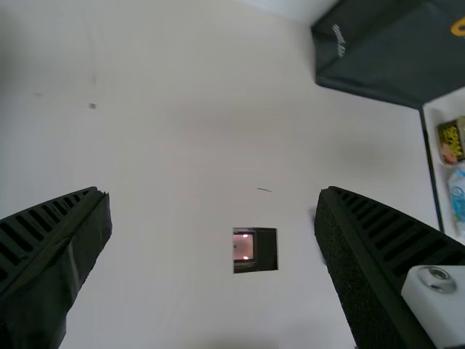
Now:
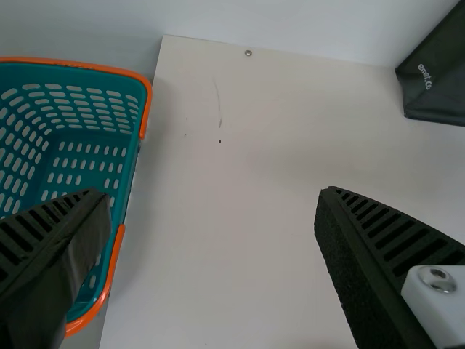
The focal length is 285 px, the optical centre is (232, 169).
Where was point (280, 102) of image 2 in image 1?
[177, 55]
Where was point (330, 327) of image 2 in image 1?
[225, 322]
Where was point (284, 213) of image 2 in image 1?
[177, 199]
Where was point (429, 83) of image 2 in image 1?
[343, 49]
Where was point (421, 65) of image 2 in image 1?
[335, 26]
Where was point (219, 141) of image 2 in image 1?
[91, 104]
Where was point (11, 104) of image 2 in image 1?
out of view
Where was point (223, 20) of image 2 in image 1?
out of view
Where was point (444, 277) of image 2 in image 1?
on the gripper
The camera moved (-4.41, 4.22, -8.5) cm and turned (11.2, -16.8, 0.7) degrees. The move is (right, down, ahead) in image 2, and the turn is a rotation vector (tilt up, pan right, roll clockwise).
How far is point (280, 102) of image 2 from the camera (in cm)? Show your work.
In image 1: (177, 55)
Lens distortion: small
Without the rotation = (177, 55) rotated by (-11.2, 16.8, -0.7) degrees = (261, 117)
Parallax in x = 261 - 280 = -19 px
Pixels from centre = 261 - 232 = 29 px
Depth = (focal length · move right - pixels from centre · move ahead) / parallax = (285 · (-4.41) - 29 · (-8.5)) / (-19) = (-1256.85 - (-246.5)) / (-19) = -1010.35 / (-19) = 53.2 cm
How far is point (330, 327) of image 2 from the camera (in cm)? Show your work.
In image 1: (225, 322)
Lens distortion: small
Without the rotation = (225, 322) rotated by (-11.2, 16.8, -0.7) degrees = (319, 412)
Parallax in y = 412 - 327 = 85 px
Pixels from centre = 412 - 169 = 243 px
Depth = (focal length · move down - pixels from centre · move ahead) / parallax = (285 · 4.22 - 243 · (-8.5)) / 85 = (1202.7 - (-2065.5)) / 85 = 3268.2 / 85 = 38.4 cm
